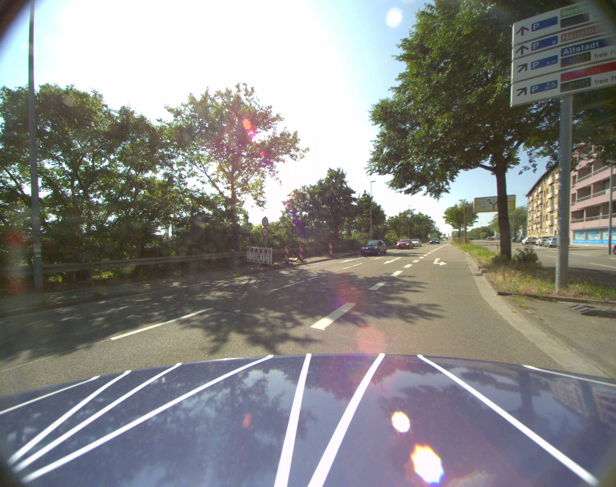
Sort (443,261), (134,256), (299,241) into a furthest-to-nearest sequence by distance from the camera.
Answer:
1. (299,241)
2. (443,261)
3. (134,256)

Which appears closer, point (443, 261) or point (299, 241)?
point (443, 261)

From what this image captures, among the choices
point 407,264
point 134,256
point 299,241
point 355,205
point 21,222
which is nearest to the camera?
point 21,222

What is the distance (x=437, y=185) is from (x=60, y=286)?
19098mm

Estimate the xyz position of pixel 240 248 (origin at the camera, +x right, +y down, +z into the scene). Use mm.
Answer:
(-5343, 200, 16749)

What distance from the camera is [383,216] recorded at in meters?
38.2

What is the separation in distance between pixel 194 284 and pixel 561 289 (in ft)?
38.0

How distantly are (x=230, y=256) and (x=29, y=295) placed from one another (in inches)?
298

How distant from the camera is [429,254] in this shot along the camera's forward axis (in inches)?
847

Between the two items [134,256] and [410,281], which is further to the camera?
[134,256]

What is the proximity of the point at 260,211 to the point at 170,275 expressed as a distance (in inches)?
372

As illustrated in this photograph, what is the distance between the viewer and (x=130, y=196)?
37.2ft

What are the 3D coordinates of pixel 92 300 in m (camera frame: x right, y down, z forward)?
(-6.16, 1.55, 6.15)

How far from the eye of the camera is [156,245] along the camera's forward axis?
1139 cm

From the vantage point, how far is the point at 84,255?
25.9 ft

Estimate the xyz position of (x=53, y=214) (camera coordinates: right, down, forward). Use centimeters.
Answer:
(-1033, -127, 873)

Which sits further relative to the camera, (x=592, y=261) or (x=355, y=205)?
(x=355, y=205)

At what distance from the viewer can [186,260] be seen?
433 inches

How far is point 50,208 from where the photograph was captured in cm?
891

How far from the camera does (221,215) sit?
46.6 ft

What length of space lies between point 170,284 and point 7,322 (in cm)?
397

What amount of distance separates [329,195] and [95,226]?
21171 mm

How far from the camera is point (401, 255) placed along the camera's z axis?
20.6 meters
